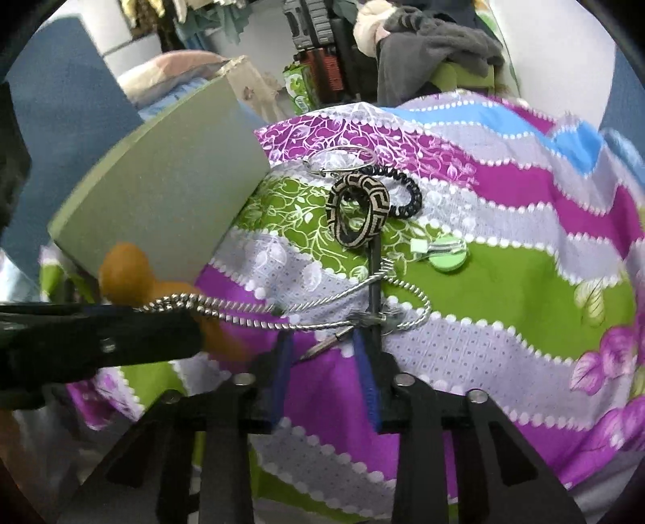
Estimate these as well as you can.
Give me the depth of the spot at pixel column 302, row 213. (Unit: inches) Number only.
7.0

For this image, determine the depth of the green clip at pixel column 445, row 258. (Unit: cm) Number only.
13.5

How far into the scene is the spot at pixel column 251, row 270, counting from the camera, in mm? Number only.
154

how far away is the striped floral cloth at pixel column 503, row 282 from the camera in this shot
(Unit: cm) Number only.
11.4

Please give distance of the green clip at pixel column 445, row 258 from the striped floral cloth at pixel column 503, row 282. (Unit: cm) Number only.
4.0

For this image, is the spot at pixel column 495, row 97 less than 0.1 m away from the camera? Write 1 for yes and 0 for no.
0

